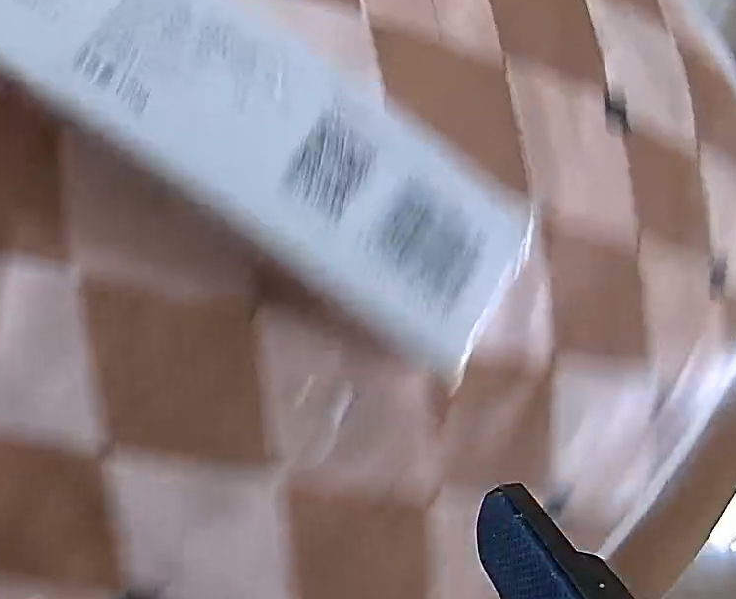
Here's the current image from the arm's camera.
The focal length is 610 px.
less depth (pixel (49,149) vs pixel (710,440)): pixel (49,149)
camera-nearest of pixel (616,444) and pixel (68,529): pixel (68,529)
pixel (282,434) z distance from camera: 0.17 m
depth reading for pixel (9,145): 0.14 m
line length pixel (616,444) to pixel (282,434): 0.14 m
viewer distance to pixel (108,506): 0.15 m
